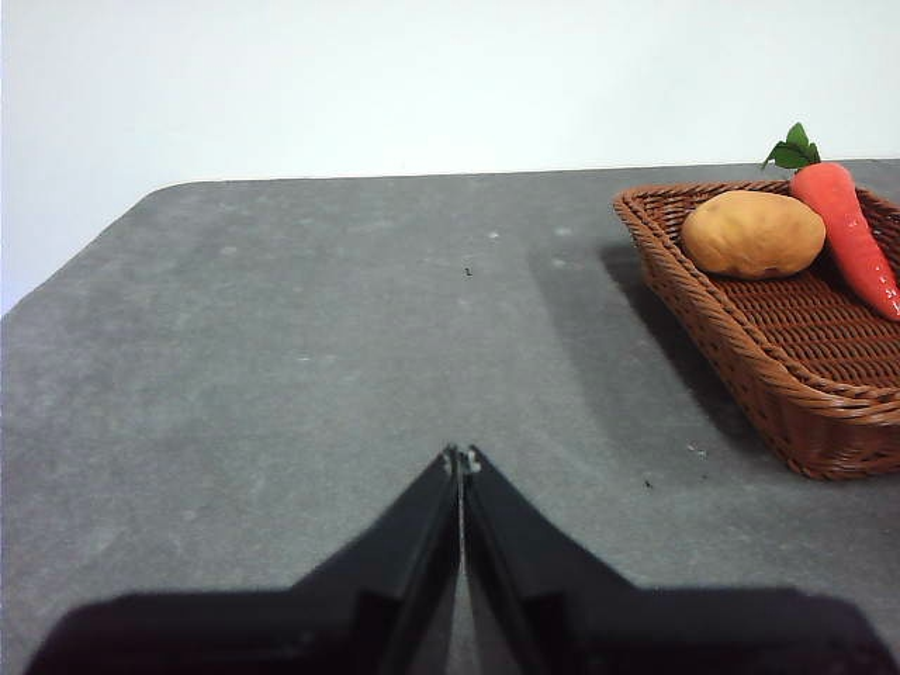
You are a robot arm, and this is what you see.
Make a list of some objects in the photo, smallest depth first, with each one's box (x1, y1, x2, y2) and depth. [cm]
- brown wicker basket: [613, 181, 900, 480]; 26.9 cm
- yellow potato: [682, 190, 825, 280]; 44.9 cm
- red carrot: [764, 124, 900, 321]; 47.0 cm

